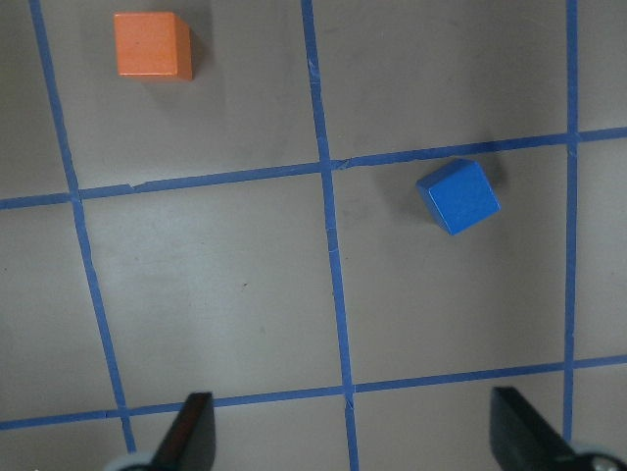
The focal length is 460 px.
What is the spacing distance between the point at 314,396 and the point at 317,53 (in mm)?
348

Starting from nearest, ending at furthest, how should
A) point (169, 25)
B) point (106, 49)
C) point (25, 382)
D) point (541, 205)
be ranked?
point (169, 25), point (106, 49), point (541, 205), point (25, 382)

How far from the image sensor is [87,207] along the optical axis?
1.461ft

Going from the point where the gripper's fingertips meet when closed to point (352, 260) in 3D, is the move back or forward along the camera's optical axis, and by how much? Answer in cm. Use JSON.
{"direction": "forward", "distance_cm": 29.9}

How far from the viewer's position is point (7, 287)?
0.462 metres

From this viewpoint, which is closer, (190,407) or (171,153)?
(190,407)

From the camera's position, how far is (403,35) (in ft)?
1.356

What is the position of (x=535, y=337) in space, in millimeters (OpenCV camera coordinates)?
(231, 106, 478)

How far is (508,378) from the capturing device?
48.8cm

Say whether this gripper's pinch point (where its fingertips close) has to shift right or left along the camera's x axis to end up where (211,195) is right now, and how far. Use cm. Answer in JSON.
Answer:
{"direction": "left", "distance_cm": 11.3}

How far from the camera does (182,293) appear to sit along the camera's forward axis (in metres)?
0.465

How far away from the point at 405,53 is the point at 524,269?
24.3 cm

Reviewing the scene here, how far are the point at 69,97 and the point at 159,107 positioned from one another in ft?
0.276

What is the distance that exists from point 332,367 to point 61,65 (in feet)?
1.294

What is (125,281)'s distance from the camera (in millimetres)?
462

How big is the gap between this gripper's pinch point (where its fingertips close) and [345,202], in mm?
300

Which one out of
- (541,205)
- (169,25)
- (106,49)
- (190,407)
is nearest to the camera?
(190,407)

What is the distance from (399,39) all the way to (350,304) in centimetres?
25.8

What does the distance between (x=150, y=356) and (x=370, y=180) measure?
0.293 metres

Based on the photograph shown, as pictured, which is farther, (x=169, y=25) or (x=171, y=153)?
(x=171, y=153)

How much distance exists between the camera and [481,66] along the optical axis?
41.9 centimetres

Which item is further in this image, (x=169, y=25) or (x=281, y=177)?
(x=281, y=177)

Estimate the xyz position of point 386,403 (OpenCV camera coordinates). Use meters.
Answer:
(0.077, 0.182, 0.494)

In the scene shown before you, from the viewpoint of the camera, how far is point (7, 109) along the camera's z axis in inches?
16.72

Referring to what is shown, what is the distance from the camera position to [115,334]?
18.68 inches

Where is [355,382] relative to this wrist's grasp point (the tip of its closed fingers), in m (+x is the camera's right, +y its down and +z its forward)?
(0.031, 0.099, 0.328)

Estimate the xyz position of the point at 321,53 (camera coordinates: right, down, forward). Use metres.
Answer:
(0.006, -0.166, 0.416)
